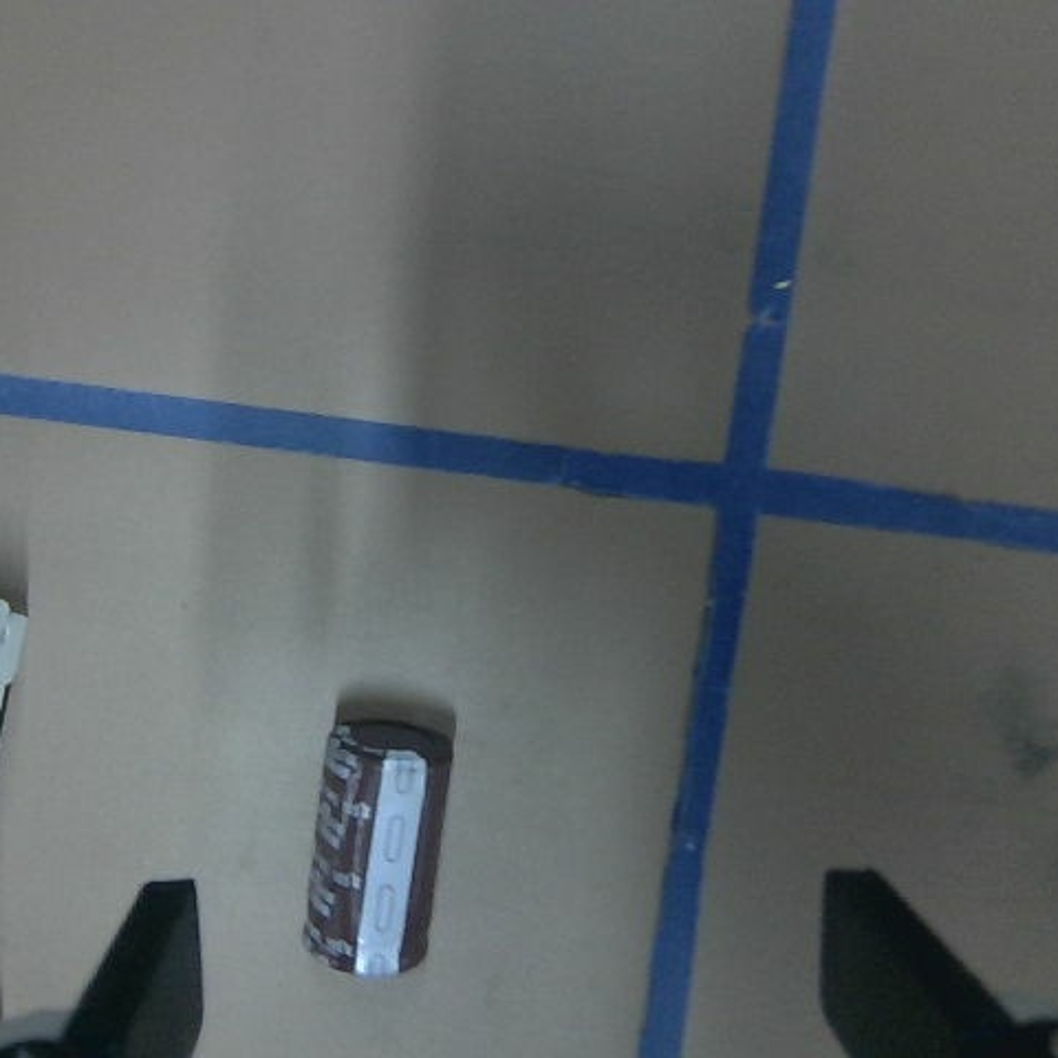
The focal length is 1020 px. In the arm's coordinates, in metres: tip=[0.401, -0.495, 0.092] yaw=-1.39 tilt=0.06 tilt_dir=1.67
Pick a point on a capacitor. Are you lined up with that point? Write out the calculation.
Capacitor: pixel (384, 770)
Going straight down, the gripper lands at: (493, 725)
Error right in the image ≈ -0.024 m
Error up in the image ≈ -0.002 m
Image right, in the arm's axes = (cos(yaw), sin(yaw)) = (cos(-1.39), sin(-1.39)) = (0.180, -0.984)
Image up, in the arm's axes = (-sin(yaw), cos(yaw)) = (0.984, 0.180)
Move = error right × image right + error up × image up = -0.024 × (0.180, -0.984) + (-0.002) × (0.984, 0.180) = (-0.006, 0.023) m
New position = tip + move = (0.401, -0.495) + (-0.006, 0.023) = (0.395, -0.472) m
Length of the move = √((-0.006)² + 0.023²) = 0.024 m
Lined up (within 0.02 m)? 0.024 ≥ 0.02, so no
